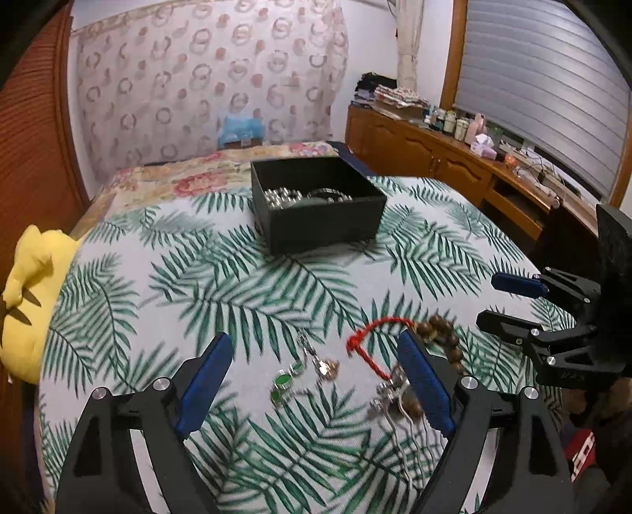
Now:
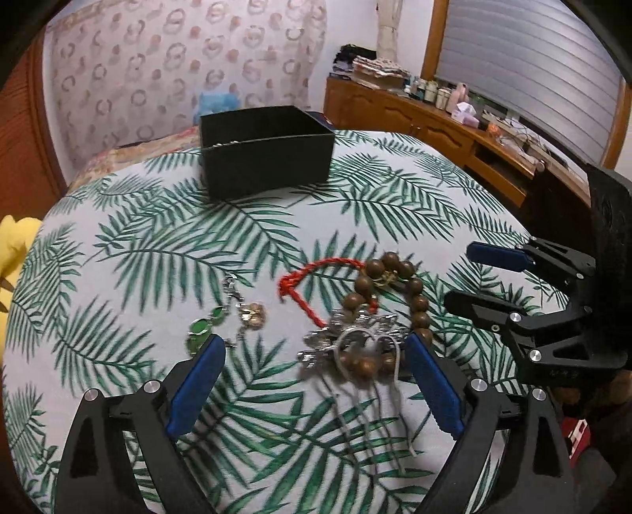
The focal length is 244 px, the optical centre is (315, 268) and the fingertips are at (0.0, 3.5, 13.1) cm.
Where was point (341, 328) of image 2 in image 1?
[402, 379]
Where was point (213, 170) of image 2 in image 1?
[278, 228]
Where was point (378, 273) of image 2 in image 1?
[427, 333]
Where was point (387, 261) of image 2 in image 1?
[433, 322]
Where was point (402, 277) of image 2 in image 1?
[444, 334]
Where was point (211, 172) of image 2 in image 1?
[275, 230]
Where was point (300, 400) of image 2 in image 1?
[368, 435]
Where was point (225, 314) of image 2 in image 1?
[304, 368]
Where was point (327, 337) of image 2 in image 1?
[391, 386]
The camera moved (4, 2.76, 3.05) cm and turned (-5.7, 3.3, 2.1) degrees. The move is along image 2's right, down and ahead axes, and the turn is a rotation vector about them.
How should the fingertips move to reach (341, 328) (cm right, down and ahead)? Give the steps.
Match in image 1: (402, 379)
Lens distortion: too large to triangulate
Depth ≈ 12.5 cm
Right of the camera = (x - centre x) × depth / focal length = (341 - 315) × 12.5 / 244 = 1.3 cm
Down from the camera = (y - centre y) × depth / focal length = (328 - 268) × 12.5 / 244 = 3.1 cm
From the fingertips = (right, down, depth) - fingertips = (1.3, 3.1, 12.5) - (0.0, 3.5, 13.1) = (1.3, -0.4, -0.6) cm
Would closing now pinch that exact spot? yes
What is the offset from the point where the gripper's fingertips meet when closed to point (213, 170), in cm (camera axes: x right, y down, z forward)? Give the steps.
Match in image 1: (278, 228)
Lens distortion: too large to triangulate
Depth ≈ 18.6 cm
Right of the camera ≈ -8.9 cm
Down from the camera ≈ -8.6 cm
From the fingertips = (right, down, depth) - fingertips = (-8.9, -8.6, 18.6) - (0.0, 3.5, 13.1) = (-8.9, -12.1, 5.5) cm
Would closing now pinch that exact spot? no
